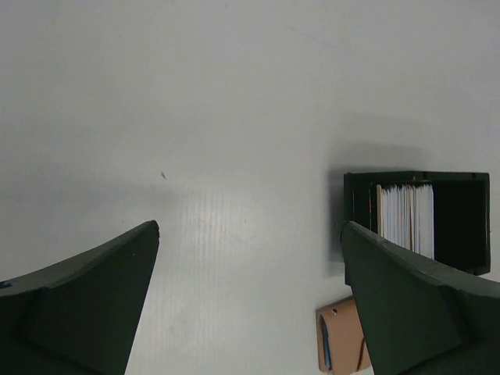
How far do I need to slide sideways to line up with the tan leather? Answer in a sentence.
To be in line with the tan leather, the fingertips should slide 11.4 centimetres to the right.
